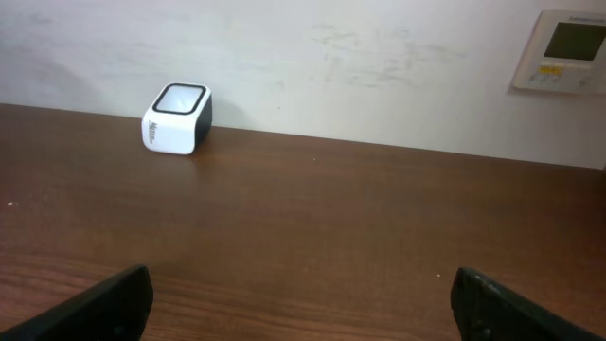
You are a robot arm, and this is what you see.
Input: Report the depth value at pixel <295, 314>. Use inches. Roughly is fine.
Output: I'd estimate 11 in.
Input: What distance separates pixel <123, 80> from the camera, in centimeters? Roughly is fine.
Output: I'd say 61 cm.
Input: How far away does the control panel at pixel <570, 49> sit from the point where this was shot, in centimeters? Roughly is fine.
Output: Somewhere near 52 cm.
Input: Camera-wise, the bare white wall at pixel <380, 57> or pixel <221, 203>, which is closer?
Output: That's pixel <221, 203>.
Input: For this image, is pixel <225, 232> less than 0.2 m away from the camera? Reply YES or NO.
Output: NO
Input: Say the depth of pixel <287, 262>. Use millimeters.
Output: That's 327 mm.
